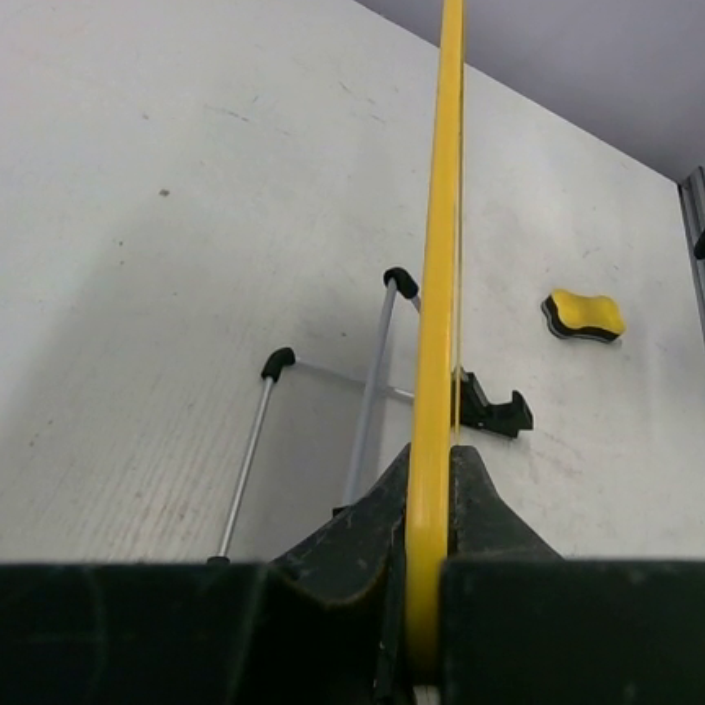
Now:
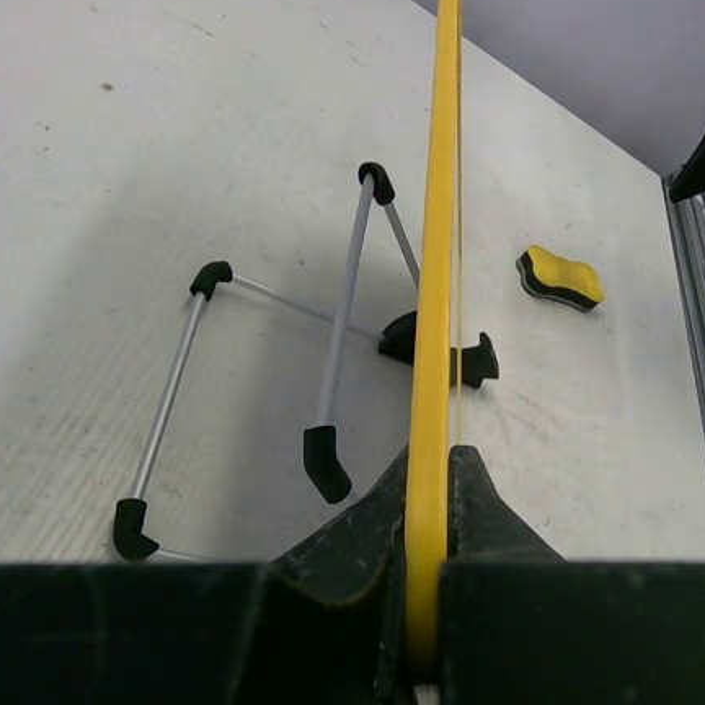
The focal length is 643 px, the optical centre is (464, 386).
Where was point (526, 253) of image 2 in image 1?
[550, 298]
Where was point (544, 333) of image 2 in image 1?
[566, 369]
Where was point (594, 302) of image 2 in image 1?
[616, 334]
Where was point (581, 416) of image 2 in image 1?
[603, 447]
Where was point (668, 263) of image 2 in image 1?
[685, 276]
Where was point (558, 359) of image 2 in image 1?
[580, 393]
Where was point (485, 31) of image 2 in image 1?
[497, 59]
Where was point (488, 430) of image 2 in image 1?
[519, 471]
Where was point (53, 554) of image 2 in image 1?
hidden
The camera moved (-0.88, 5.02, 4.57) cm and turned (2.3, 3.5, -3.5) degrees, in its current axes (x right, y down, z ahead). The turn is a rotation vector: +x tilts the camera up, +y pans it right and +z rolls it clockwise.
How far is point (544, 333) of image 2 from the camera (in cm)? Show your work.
Same point in image 1: (566, 369)
Lens distortion: small
Corrected for the turn = (566, 369) rotated by (-2.3, -3.5, 3.5) degrees = (526, 400)
Parallax in y = 400 - 333 = 67 px
Pixels from centre = 400 - 386 = 14 px
Depth = (focal length · move down - pixels from centre · move ahead) / parallax = (643 · 5.02 - 14 · 4.57) / 67 = (3227.86 - 63.98) / 67 = 3163.88 / 67 = 47.2 cm
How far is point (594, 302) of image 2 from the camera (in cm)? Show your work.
Same point in image 1: (616, 334)
Lens distortion: small
Corrected for the turn = (616, 334) rotated by (-2.3, -3.5, 3.5) degrees = (577, 368)
Parallax in y = 368 - 302 = 66 px
Pixels from centre = 368 - 386 = -18 px
Depth = (focal length · move down - pixels from centre · move ahead) / parallax = (643 · 5.02 - (-18) · 4.57) / 66 = (3227.86 - (-82.26)) / 66 = 3310.12 / 66 = 50.2 cm
